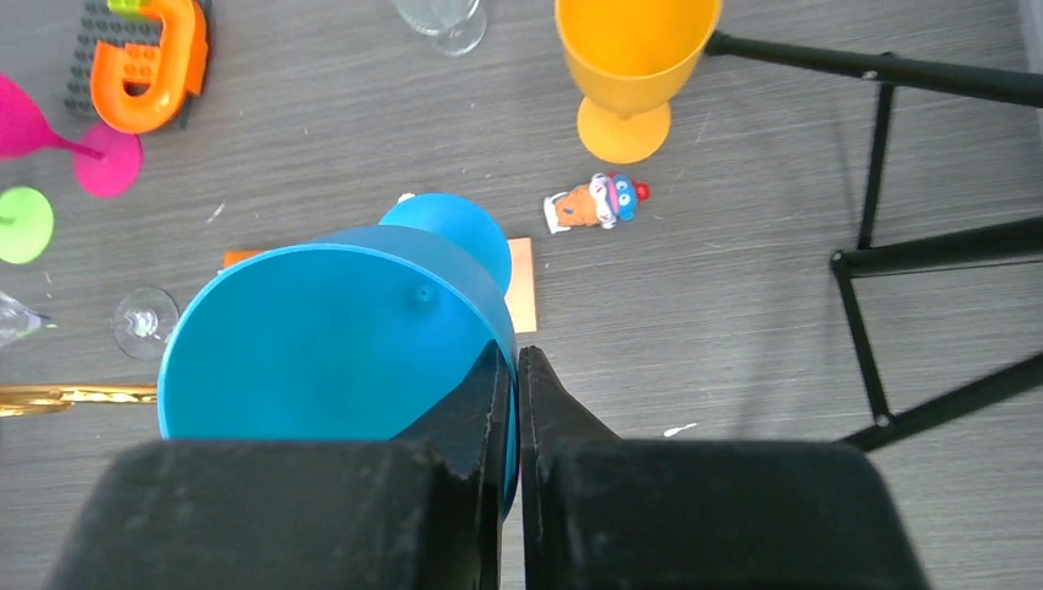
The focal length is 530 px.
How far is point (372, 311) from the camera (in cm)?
17.0
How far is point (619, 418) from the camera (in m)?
0.416
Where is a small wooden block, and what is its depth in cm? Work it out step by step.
Position in the image: (524, 289)
Edge pixels: (519, 239), (522, 333)
Apparent size = √((522 - 519)² + (333 - 239)²) = 94 px
Physical size ≈ 7.5 cm
Distance = focal length × physical size / apparent size = 530 × 7.5 / 94 = 42.3 cm
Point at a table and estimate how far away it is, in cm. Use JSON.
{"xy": [761, 309], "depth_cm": 40.5}
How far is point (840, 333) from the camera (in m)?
0.396
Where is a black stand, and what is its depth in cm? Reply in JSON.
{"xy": [916, 252], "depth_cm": 31.7}
